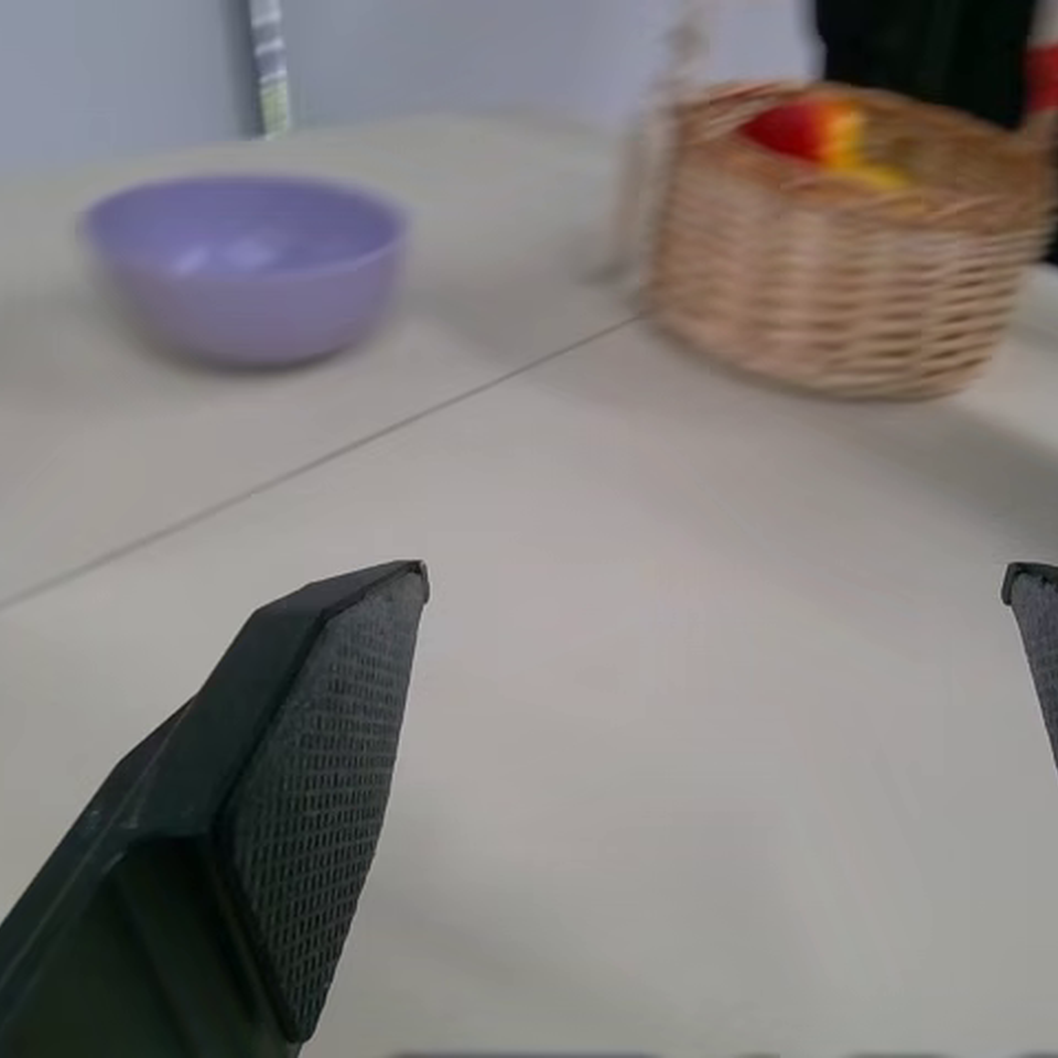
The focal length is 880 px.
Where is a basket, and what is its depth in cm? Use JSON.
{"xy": [851, 263], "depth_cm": 37.3}
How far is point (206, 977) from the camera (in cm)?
6.1
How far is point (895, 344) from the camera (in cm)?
39.7
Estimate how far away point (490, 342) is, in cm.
41.9
